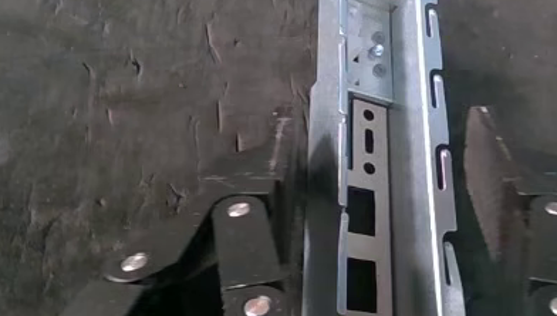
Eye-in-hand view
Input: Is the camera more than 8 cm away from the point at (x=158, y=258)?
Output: Yep.
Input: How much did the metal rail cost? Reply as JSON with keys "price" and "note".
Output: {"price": null, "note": "The photo doesn't show what it cost, so I can't tell."}
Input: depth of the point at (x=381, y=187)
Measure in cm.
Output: About 17.2 cm.
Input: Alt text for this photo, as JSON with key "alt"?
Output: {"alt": "A slotted metal rail lies on a dark, scuffed surface between two black gripper fingers."}
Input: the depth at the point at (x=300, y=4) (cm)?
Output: About 19.2 cm.
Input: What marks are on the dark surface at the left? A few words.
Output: Small scratches and nicks
